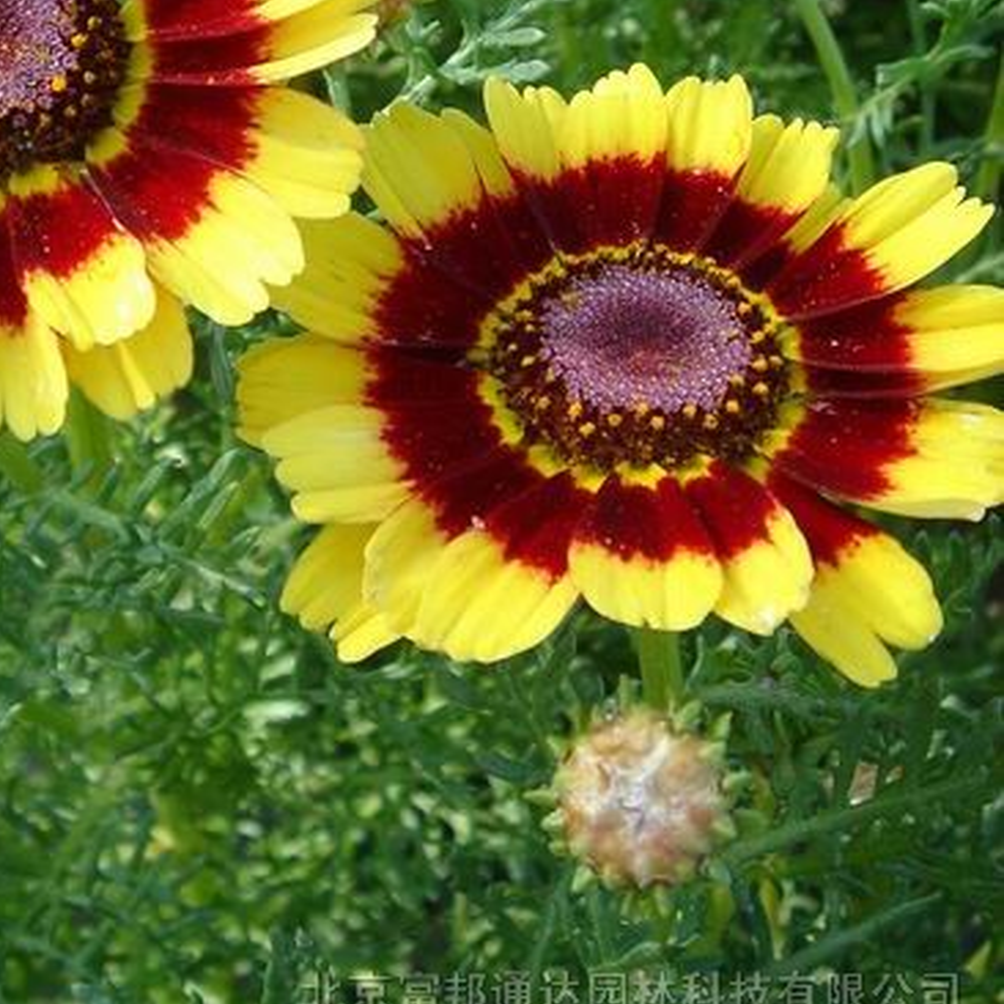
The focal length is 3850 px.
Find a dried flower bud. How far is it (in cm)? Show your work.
Position in the image: (640, 799)
Edges: (615, 717), (667, 881)
Size in pixels = sqrt((667 - 615)**2 + (881 - 717)**2) = 172 px
Real size ~ 1.4 cm
Distance from the camera = focal length * real size / size in pixels = 3850 * 1.4 / 172 = 31.3 cm
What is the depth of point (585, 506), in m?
0.312
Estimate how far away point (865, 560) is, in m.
0.304
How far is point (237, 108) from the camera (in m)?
0.315
